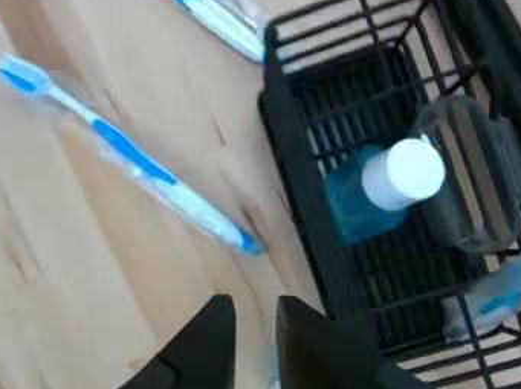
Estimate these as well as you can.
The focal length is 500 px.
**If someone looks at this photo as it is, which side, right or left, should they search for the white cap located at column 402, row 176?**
Right

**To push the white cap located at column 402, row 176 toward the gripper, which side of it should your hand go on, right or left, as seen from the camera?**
Right

